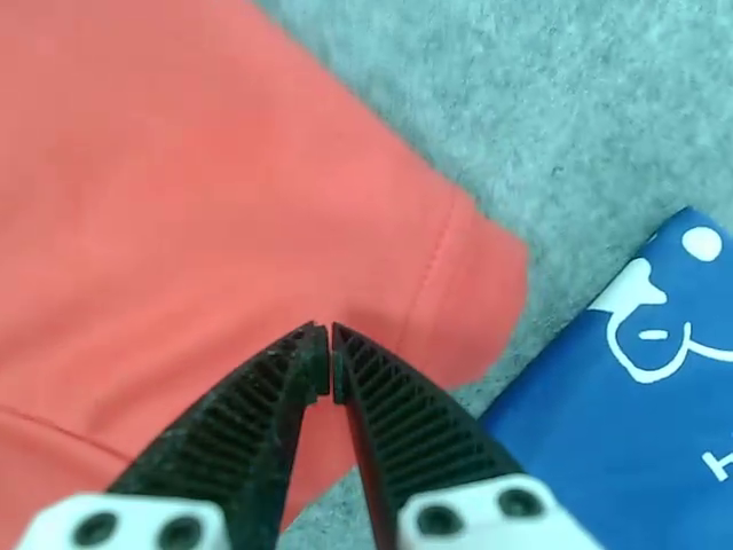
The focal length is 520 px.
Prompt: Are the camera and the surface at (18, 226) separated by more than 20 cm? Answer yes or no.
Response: No.

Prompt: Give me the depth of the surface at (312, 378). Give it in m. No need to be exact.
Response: 0.12 m.

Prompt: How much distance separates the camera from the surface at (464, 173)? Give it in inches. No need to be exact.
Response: 6 in.

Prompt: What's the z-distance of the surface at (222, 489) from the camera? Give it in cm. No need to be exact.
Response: 8 cm.

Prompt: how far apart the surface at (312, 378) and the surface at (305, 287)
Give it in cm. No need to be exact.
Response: 3 cm.

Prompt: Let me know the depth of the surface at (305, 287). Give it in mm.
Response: 149 mm.

